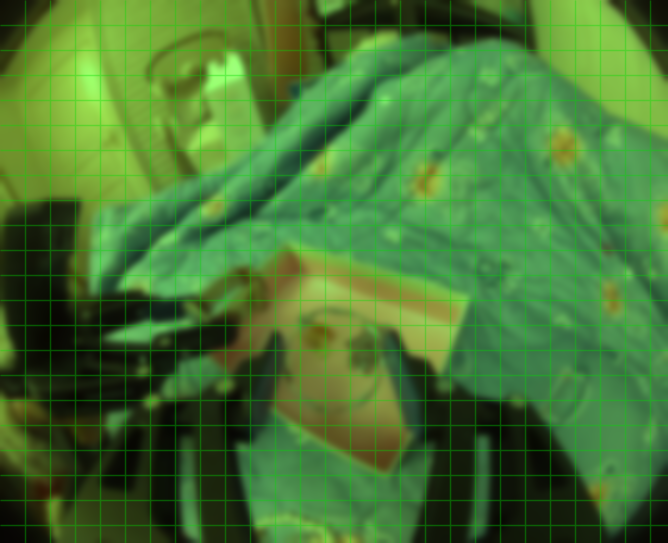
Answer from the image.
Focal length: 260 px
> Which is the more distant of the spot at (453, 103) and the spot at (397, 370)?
spot at (453, 103)
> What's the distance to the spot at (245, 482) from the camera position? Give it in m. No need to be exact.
0.15
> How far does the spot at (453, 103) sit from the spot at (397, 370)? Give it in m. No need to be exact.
0.30
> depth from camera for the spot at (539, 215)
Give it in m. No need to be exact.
0.24
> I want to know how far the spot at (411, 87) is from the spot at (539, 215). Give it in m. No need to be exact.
0.22
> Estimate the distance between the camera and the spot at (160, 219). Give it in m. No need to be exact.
0.37
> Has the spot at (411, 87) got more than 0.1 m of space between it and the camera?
Yes.
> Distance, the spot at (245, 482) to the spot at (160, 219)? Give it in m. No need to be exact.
0.42
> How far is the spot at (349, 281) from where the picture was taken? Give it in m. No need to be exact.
0.27
